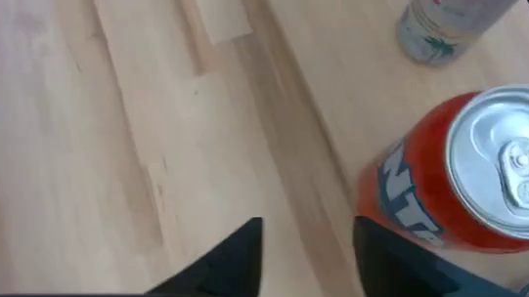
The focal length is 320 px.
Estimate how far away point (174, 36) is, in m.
0.303
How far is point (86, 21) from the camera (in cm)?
30.5
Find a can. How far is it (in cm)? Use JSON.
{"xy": [481, 186], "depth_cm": 11.6}
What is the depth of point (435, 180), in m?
0.126
